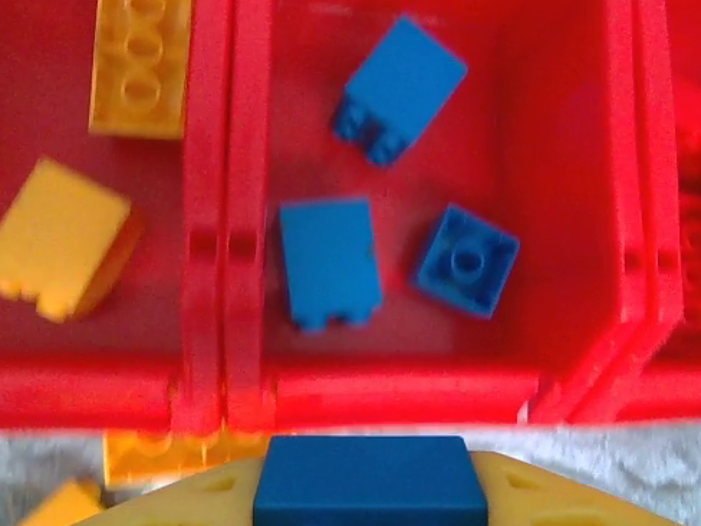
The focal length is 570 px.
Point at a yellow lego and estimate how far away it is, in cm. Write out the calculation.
Pixel: (61, 245)
Endpoints: (32, 299), (93, 183)
Span in the image = √((93 - 32)² + (299 - 183)²) = 131 px
True span ≈ 4.1 cm
Depth = focal length × true span / span in the image = 570 × 4.1 / 131 = 17.8 cm
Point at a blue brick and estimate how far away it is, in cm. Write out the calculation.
Pixel: (463, 270)
Endpoints: (448, 302), (487, 223)
Span in the image = √((487 - 448)² + (302 - 223)²) = 88 px
True span ≈ 3.3 cm
Depth = focal length × true span / span in the image = 570 × 3.3 / 88 = 21.4 cm
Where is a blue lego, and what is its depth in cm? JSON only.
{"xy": [371, 525], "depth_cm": 7.1}
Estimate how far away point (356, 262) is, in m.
0.194
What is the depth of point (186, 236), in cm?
14.1
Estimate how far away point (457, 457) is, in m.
0.081
